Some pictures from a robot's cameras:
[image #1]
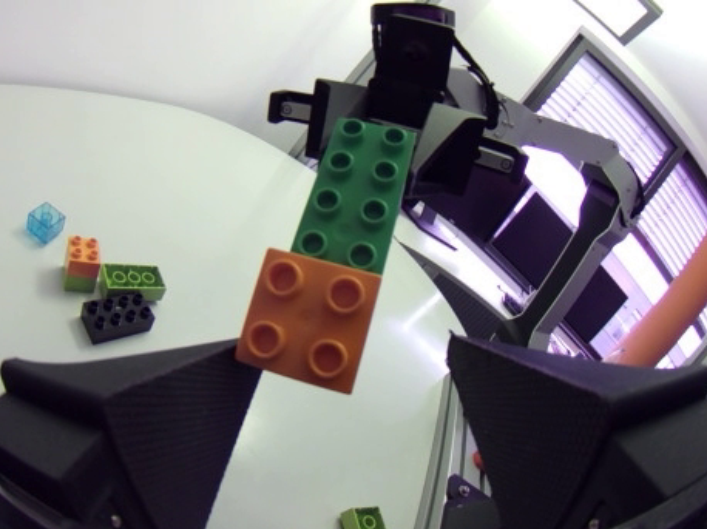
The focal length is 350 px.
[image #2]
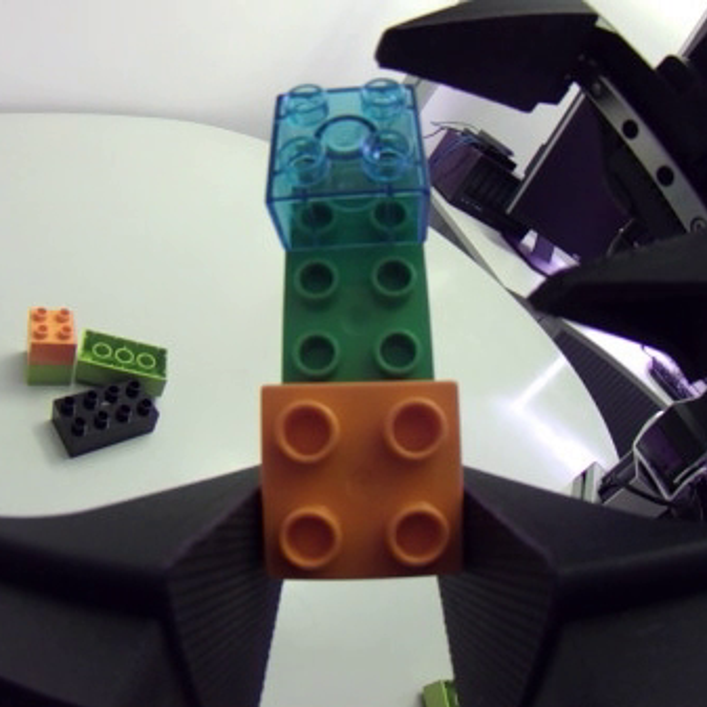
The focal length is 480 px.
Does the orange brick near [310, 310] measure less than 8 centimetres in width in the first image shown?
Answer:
yes
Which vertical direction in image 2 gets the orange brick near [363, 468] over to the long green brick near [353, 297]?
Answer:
up
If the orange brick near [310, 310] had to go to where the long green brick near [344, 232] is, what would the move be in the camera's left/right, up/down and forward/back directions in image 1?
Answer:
right 0.8 centimetres, up 2.1 centimetres, forward 2.3 centimetres
